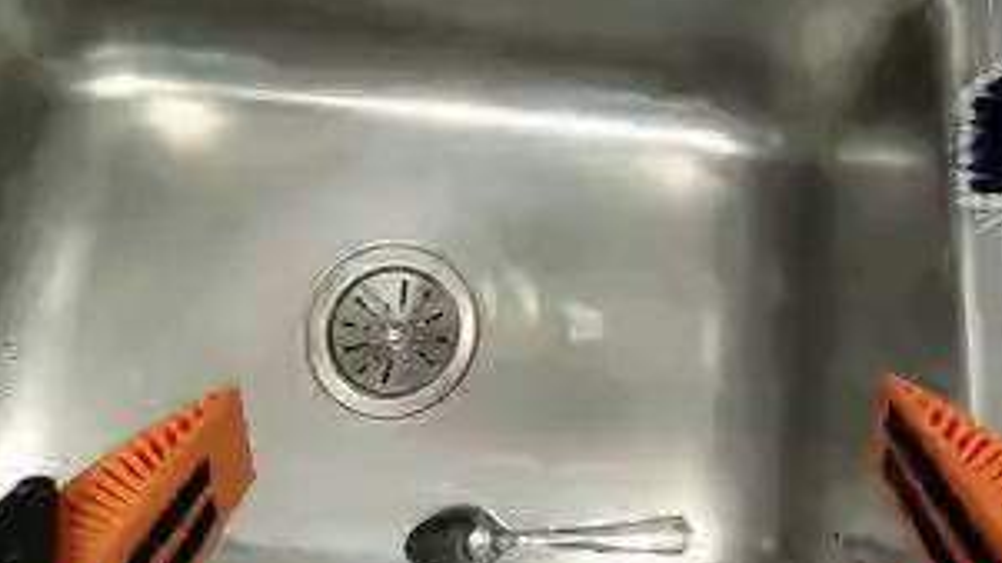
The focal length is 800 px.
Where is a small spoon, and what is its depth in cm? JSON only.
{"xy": [461, 538], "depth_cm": 48.1}
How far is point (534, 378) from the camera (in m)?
0.51
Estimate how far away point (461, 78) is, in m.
0.53
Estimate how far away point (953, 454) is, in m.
0.14
